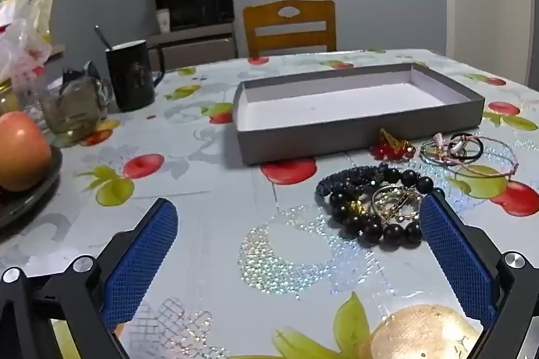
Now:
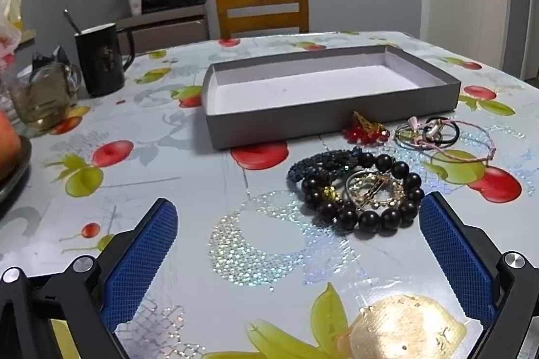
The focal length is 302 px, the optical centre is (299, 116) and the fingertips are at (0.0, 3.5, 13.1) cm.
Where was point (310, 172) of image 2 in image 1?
[338, 187]
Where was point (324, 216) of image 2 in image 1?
[350, 229]
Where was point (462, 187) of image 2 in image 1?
[484, 201]
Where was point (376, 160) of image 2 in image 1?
[402, 176]
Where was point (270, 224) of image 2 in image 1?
[298, 236]
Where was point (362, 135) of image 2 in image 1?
[388, 152]
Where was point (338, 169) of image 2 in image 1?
[365, 184]
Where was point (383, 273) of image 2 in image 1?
[405, 283]
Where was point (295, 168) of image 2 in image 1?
[323, 183]
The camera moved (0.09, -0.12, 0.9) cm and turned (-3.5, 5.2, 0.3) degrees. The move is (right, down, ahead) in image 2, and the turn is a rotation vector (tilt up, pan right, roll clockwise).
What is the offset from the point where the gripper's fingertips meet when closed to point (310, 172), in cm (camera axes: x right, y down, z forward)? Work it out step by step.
In image 1: (338, 187)
Lens distortion: small
Corrected for the turn = (338, 187) rotated by (3.5, -5.2, -0.3) degrees = (310, 167)
Parallax in y = 167 - 172 = -5 px, too small to triangulate
Estimated depth ~ 22.4 cm
Right of the camera ~ 0.9 cm
Down from the camera ~ 4.3 cm
Offset = (right, down, depth) - fingertips = (0.9, 4.3, 22.4) - (0.0, 3.5, 13.1) = (0.9, 0.8, 9.3) cm
Between the fingers? no
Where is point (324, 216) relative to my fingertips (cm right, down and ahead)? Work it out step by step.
In image 1: (350, 229)
Lens distortion: small
Corrected for the turn = (350, 229) rotated by (3.5, -5.2, -0.3) degrees = (322, 207)
Parallax in y = 207 - 216 = -9 px, too small to triangulate
Estimated depth ~ 19.2 cm
Right of the camera ~ 1.6 cm
Down from the camera ~ 6.6 cm
Offset = (right, down, depth) - fingertips = (1.6, 6.6, 19.2) - (0.0, 3.5, 13.1) = (1.6, 3.1, 6.1) cm
Between the fingers? no
